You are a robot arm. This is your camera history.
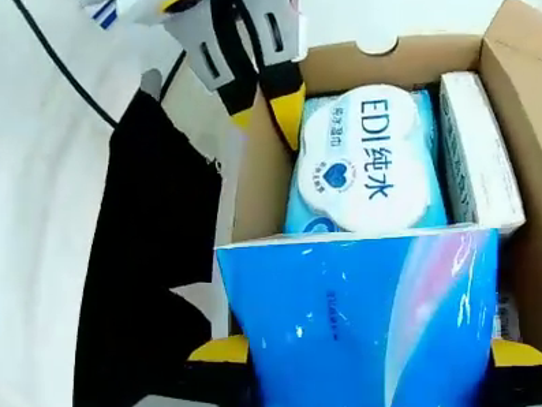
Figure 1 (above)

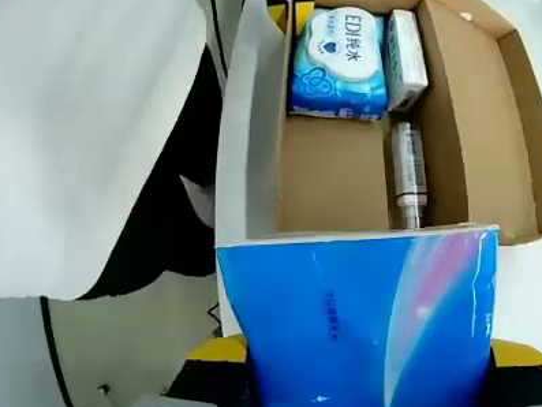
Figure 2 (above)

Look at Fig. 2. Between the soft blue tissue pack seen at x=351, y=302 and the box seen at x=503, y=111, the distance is 0.321 metres.
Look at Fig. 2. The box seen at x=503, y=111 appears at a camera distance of 0.240 metres.
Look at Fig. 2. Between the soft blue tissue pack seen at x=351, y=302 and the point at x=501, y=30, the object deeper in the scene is the point at x=501, y=30.
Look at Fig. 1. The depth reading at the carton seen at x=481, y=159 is 0.126 metres.
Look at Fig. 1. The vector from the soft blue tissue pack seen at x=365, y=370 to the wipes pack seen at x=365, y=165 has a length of 0.113 metres.
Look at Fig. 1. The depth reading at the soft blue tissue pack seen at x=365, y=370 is 0.073 metres.
